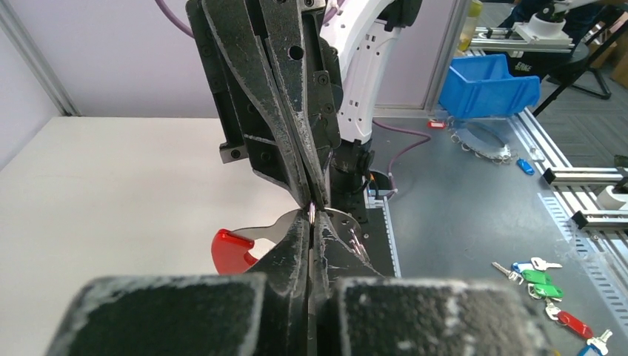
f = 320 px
Would you say the blue bin is wider than 52 cm?
no
